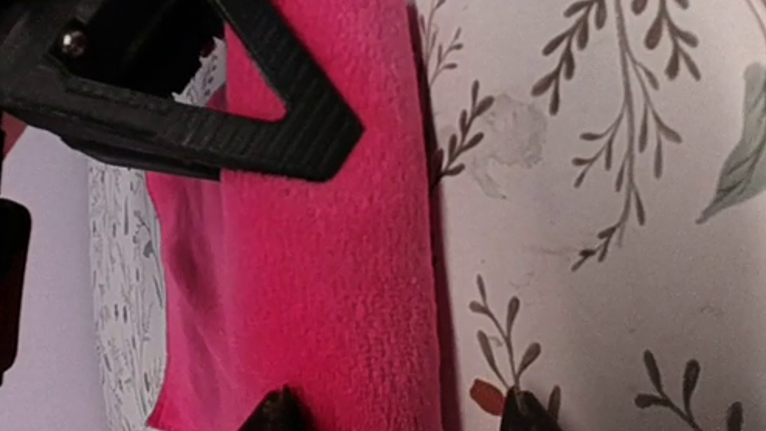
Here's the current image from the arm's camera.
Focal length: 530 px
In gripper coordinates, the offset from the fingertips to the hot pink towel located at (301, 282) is 0.02 m left, 0.02 m up and 0.02 m forward.
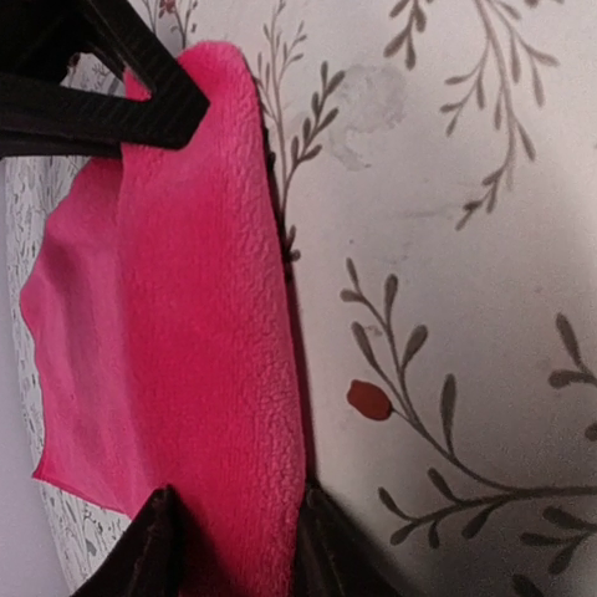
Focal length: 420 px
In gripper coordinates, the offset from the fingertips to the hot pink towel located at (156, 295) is 0.02 m left, 0.04 m up and 0.03 m forward.
